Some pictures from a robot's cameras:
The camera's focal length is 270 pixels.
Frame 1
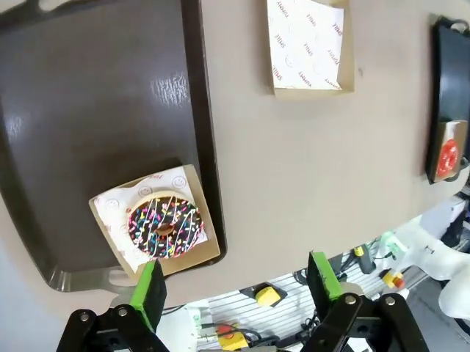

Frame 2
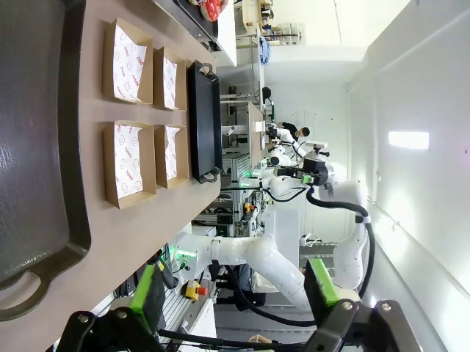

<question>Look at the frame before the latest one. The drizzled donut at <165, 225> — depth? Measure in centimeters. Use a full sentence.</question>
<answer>The camera is separated from the drizzled donut at <165, 225> by 30.8 cm.</answer>
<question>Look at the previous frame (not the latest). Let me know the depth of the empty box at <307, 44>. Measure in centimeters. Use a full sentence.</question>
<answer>Relative to the camera, the empty box at <307, 44> sits at a depth of 32.0 cm.</answer>
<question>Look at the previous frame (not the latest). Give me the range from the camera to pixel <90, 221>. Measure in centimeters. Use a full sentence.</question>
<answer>Measured from the camera, pixel <90, 221> is 31.8 cm away.</answer>
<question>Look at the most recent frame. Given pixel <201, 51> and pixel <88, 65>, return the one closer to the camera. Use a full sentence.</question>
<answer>When pixel <201, 51> and pixel <88, 65> are compared by distance to the camera, the closer is pixel <88, 65>.</answer>
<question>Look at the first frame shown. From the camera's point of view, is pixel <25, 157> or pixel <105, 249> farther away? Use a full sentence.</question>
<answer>Seen from the camera, of pixel <105, 249> and pixel <25, 157> the further one is pixel <105, 249>.</answer>
